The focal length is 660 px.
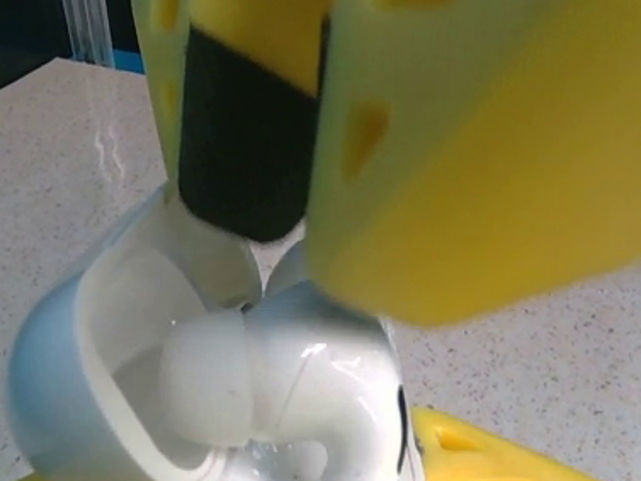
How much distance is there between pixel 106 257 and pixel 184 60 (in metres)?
0.025

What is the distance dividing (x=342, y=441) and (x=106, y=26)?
2.816ft

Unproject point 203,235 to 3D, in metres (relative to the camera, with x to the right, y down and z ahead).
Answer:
(-0.015, -0.001, 0.085)

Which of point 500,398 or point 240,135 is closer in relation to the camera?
point 240,135

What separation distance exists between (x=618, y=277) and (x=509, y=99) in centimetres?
51.8

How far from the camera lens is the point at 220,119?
0.244 ft

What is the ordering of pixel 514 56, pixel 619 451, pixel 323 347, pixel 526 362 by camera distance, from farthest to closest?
1. pixel 526 362
2. pixel 619 451
3. pixel 323 347
4. pixel 514 56

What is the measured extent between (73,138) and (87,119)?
0.134 ft

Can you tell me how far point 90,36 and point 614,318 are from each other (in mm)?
679

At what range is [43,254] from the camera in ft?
1.659

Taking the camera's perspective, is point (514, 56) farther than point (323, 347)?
No

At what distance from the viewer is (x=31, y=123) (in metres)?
0.668

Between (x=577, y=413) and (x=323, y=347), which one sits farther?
(x=577, y=413)

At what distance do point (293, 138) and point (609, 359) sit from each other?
0.420 meters

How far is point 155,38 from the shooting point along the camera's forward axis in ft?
0.270

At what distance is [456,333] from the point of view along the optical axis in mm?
454

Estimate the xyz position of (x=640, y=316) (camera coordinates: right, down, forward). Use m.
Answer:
(0.225, 0.053, 0.475)

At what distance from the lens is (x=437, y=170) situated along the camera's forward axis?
0.041 meters

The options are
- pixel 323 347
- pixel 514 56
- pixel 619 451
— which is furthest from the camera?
pixel 619 451

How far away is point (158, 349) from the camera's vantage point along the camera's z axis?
61 mm

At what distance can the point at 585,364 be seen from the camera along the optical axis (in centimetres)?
43.7

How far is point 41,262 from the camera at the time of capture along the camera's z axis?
0.498m

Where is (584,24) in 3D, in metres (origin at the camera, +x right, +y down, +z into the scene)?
(0.013, -0.011, 0.033)
